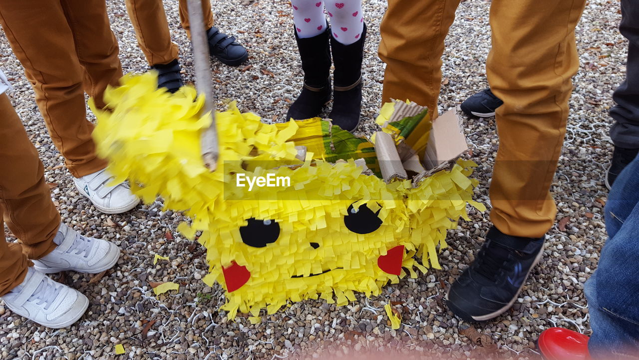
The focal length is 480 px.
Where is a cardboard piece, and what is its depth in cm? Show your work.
Location: (445, 140)
Edge pixels: (433, 168), (456, 112)
Span in the image = √((456 - 433)² + (168 - 112)²) = 61 px
Physical span ≈ 10.0 cm
Distance = focal length · physical span / span in the image = 480 · 10.0 / 61 = 78.7 cm
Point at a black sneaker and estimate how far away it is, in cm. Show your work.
Location: (494, 276)
Edge pixels: (458, 316), (542, 236)
Span in the image = √((542 - 458)² + (316 - 236)²) = 116 px
Physical span ≈ 21.2 cm
Distance = focal length · physical span / span in the image = 480 · 21.2 / 116 = 87.7 cm
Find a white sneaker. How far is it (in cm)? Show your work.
Location: (78, 253)
Edge pixels: (32, 260), (119, 252)
Span in the image = √((119 - 32)² + (260 - 252)²) = 87 px
Physical span ≈ 17.9 cm
Distance = focal length · physical span / span in the image = 480 · 17.9 / 87 = 98.8 cm
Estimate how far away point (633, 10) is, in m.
0.979
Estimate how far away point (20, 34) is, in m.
0.888
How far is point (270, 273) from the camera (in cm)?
86.3
